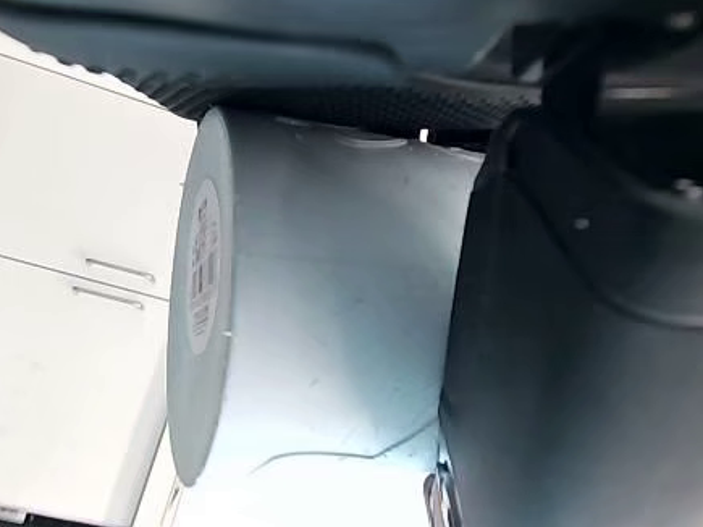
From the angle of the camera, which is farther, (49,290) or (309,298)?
(49,290)

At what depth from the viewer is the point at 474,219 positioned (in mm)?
63

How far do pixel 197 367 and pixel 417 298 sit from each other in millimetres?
39

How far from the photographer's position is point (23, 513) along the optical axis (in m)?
0.851

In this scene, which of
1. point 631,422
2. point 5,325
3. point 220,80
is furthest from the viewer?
point 5,325

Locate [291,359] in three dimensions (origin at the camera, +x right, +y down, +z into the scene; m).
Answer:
(-0.008, 0.014, 0.070)

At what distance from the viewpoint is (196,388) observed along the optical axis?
8.2 cm

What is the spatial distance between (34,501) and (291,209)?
1050mm

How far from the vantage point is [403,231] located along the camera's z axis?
0.077 m

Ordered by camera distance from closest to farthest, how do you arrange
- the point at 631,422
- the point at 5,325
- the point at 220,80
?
the point at 631,422 < the point at 220,80 < the point at 5,325

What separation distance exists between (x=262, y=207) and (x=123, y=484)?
1.004 m

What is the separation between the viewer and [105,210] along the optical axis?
40.35 inches

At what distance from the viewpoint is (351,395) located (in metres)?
0.070

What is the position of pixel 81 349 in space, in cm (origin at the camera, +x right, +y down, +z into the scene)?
(-51.9, 16.7, 94.0)

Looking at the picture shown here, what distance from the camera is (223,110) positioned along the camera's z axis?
8.1cm

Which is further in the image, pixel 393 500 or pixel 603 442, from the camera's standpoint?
pixel 393 500

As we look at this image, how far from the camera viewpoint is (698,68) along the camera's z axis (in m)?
0.046

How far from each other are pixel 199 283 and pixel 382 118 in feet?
0.141

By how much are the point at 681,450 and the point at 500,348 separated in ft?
0.064

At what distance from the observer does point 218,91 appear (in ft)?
0.243

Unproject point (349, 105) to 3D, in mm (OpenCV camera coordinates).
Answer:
(0, -26, 79)

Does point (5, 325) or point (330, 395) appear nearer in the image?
point (330, 395)

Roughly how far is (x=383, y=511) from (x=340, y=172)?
5.3 centimetres
